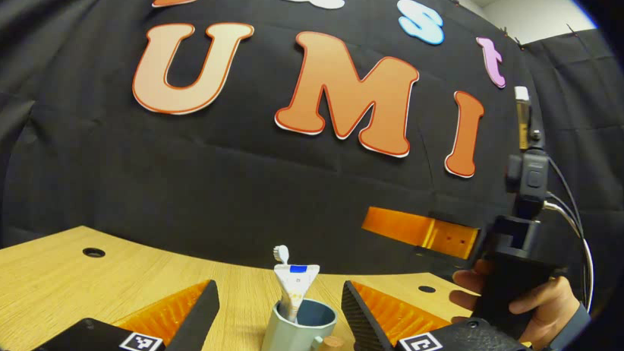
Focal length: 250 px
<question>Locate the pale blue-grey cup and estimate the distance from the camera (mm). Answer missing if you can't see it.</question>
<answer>(297, 337), 212mm</answer>
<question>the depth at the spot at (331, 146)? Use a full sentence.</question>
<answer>Along the camera's viewing axis, the spot at (331, 146) is 630mm out.</answer>
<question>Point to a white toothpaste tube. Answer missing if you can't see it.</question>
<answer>(297, 286)</answer>
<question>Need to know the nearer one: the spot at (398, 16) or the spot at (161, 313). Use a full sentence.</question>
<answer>Of the spot at (398, 16) and the spot at (161, 313), the one in front from the camera's view is the spot at (161, 313).</answer>
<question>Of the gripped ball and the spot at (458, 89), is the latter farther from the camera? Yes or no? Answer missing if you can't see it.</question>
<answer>missing</answer>
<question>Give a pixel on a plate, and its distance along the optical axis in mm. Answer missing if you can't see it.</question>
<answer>missing</answer>
